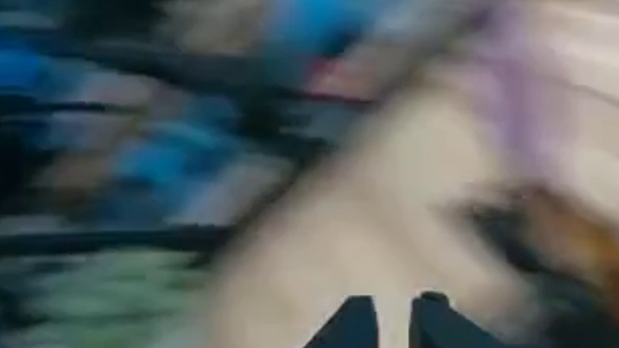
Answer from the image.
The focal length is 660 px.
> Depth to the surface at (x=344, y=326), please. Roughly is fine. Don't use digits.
ninety-one millimetres
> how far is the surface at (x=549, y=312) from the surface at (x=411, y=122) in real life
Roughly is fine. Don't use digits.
two hundred sixty-two millimetres
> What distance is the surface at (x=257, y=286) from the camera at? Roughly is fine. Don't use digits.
five hundred eighty-seven millimetres
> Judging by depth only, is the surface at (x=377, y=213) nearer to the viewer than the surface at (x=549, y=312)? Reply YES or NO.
NO
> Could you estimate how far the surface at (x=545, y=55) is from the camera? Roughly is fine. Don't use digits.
five hundred forty-three millimetres
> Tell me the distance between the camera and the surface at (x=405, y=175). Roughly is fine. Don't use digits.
five hundred fifty-five millimetres
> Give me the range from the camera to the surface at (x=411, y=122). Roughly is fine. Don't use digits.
six hundred two millimetres
